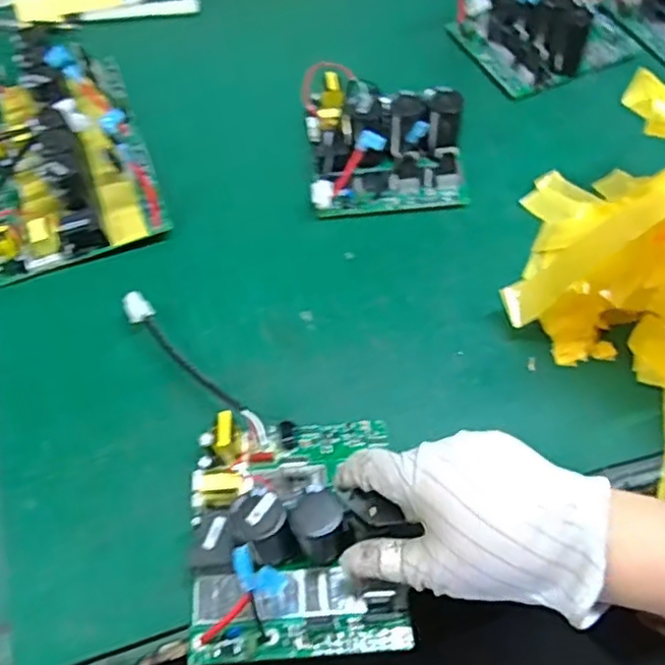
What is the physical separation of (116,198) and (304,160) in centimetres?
16.1

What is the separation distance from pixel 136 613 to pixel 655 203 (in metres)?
0.367

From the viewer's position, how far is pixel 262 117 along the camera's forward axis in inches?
24.16

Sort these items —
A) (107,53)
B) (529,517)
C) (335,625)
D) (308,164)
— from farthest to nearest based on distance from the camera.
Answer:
(107,53) → (308,164) → (335,625) → (529,517)

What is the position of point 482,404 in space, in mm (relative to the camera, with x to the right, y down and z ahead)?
(99, 48, 449)

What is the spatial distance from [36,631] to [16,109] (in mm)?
460

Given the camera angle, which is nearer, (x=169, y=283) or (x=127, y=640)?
(x=127, y=640)

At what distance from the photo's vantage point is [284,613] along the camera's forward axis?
37.3 cm

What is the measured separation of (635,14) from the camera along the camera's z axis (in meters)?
0.679

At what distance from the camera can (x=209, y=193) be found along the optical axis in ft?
1.856

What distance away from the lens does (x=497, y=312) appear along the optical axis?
486 millimetres

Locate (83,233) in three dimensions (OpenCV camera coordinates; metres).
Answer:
(-0.187, -0.075, 0.506)

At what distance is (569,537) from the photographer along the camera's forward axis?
30.4 cm

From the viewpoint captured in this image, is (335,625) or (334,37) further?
(334,37)

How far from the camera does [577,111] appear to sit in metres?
0.601

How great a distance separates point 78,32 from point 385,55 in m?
0.318

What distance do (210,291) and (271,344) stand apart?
72 millimetres

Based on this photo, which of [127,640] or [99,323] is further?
[99,323]

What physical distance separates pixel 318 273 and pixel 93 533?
9.49 inches

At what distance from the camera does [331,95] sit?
58.8 cm

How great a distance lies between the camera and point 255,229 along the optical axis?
541mm

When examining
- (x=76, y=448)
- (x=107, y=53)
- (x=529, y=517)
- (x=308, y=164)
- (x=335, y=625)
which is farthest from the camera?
(x=107, y=53)

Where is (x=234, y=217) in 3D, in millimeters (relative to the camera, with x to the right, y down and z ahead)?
(-80, -94, 550)
